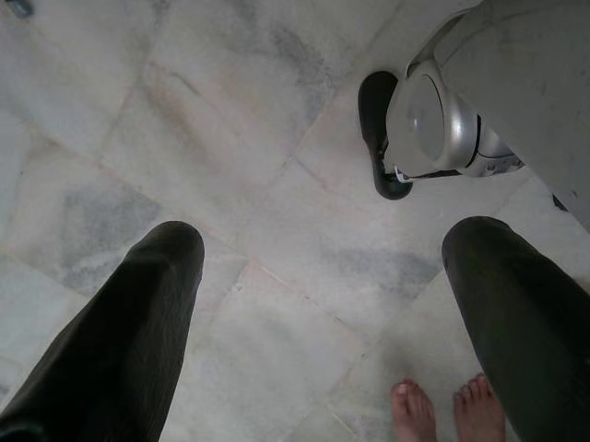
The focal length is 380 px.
[request] Between the floor at [230, 138] and point [371, 74], how far is it? Answer in cm. A rough figure will do. Digits only.
[reply] 24
[request] Which sits in front relative to the camera, point [534, 87] or point [222, 282]?
[reply] point [534, 87]
[request] Need depth of the floor at [230, 138] from the camera. Answer in cm. A rough figure will do. Digits only.
[reply] 59
[request] What distance is point [205, 185] from the camera at? Answer in cm. A rough figure will do. Digits only.
[reply] 61
